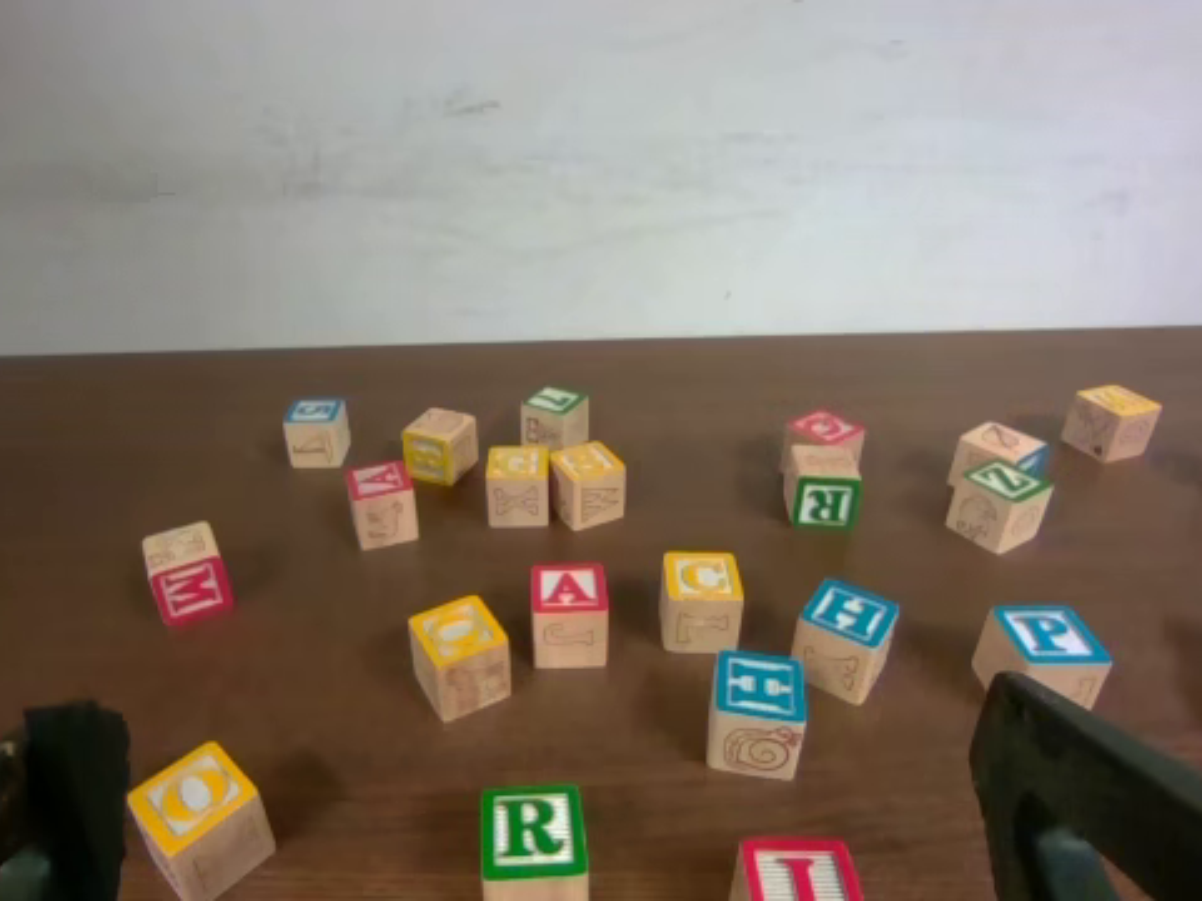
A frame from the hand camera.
The block less wide than 0.06 meters? Return a boolean.
Answer:
true
What is the depth value of the block, in metres? Round it.
Answer:
Approximately 0.32 meters.
Give an estimate of the overall length of the block. (Unit: metres) Round it.
Answer:
I'd say 0.04 meters.
